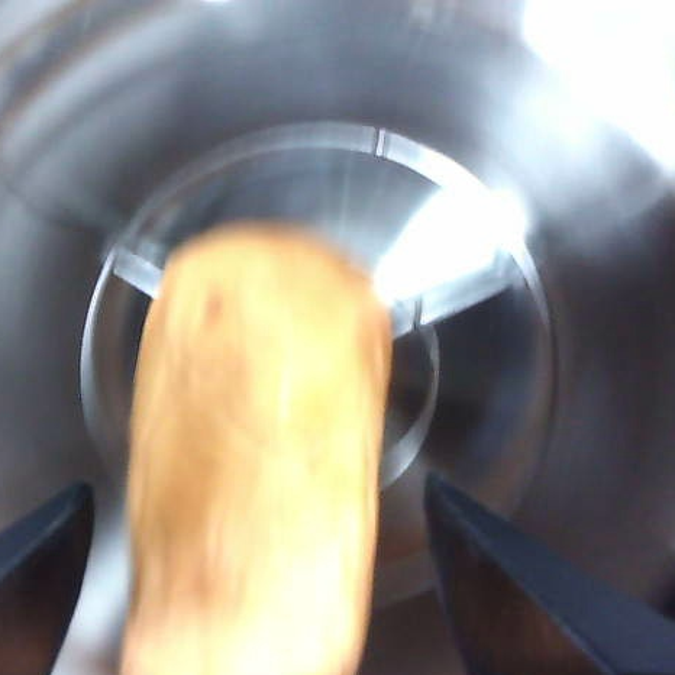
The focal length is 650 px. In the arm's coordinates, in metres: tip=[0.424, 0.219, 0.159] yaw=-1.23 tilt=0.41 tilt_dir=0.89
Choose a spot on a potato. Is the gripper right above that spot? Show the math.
Potato: pixel (261, 464)
Spot straight below the gripper: (263, 502)
Gap right in the picture ~ 0.003 m
Gap up in the picture ~ 0.011 m
Picture right, in the arm's axes = (cos(yaw), sin(yaw)) = (cos(-1.23), sin(-1.23)) = (0.334, -0.942)
Picture up, in the arm's axes = (-sin(yaw), cos(yaw)) = (0.942, 0.334)
Move = gap right * picture right + gap up * picture up = 0.003 * (0.334, -0.942) + 0.011 * (0.942, 0.334) = (0.011, 0.001) m
Target = tip + move = (0.424, 0.219) + (0.011, 0.001) = (0.435, 0.220) m
Distance to move = sqrt(0.011**2 + 0.001**2) = 0.011 m
Lined up (within 0.02 m)? 0.011 < 0.02, so yes
